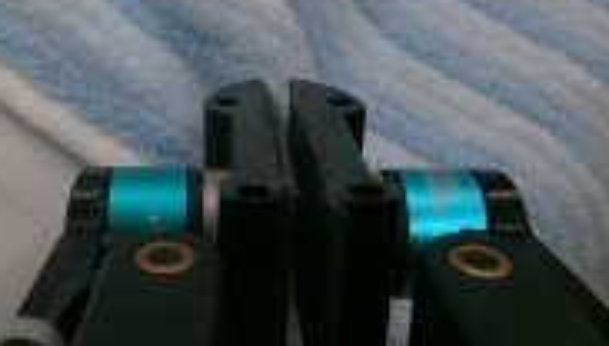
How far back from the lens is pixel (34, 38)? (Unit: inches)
4.6 inches
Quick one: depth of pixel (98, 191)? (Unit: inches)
3.1 inches
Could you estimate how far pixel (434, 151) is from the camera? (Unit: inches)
4.5 inches
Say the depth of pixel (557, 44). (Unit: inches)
5.3 inches
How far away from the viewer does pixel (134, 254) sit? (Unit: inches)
2.8 inches
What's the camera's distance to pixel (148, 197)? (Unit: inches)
3.2 inches
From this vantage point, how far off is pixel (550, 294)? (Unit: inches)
2.7 inches
